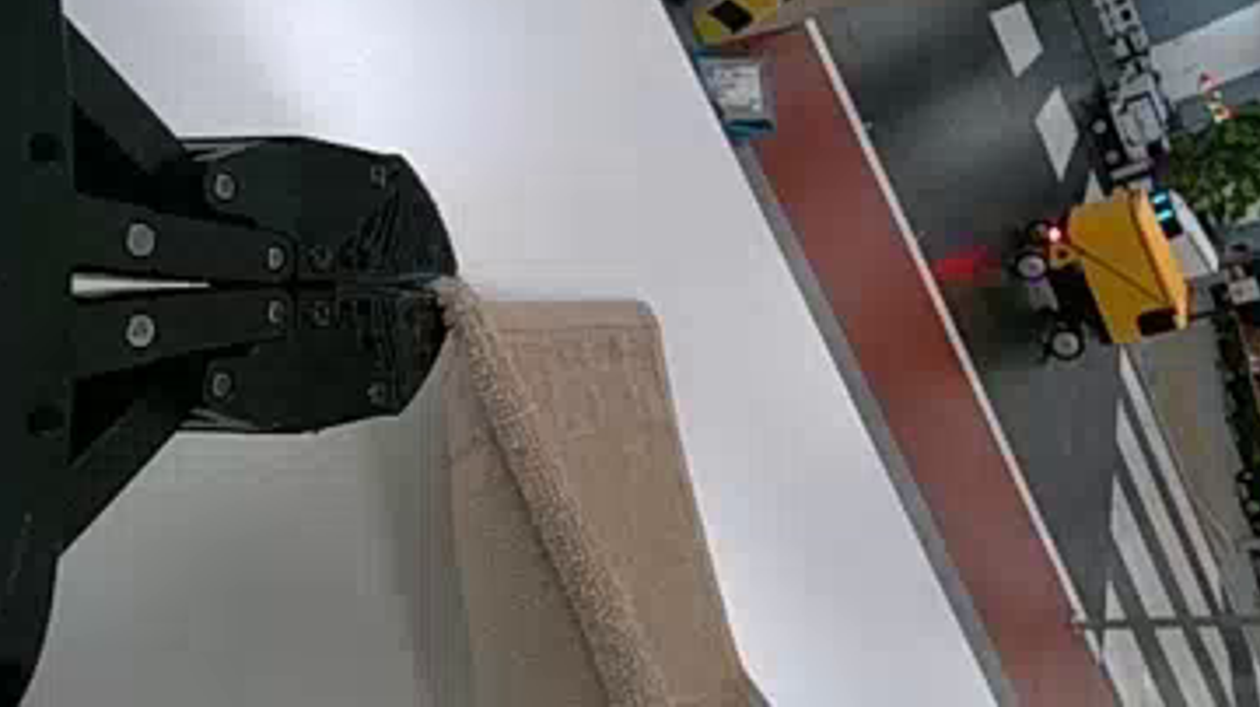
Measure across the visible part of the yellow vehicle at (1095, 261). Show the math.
Physical span ≈ 75.7 cm
Edges: (1075, 211), (1127, 341)
Apparent span = √((1127 - 1075)² + (341 - 211)²) = 140 px
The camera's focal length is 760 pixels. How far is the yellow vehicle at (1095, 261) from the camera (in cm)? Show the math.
Depth = focal length · physical span / apparent span = 760 · 75.7 / 140 = 410.9 cm
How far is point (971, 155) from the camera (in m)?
4.497
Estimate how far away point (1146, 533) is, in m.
4.844
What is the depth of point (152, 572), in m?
0.247
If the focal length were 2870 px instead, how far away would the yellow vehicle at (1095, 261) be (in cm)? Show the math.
Depth = focal length · physical span / apparent span = 2870 · 75.7 / 140 = 1551.8 cm
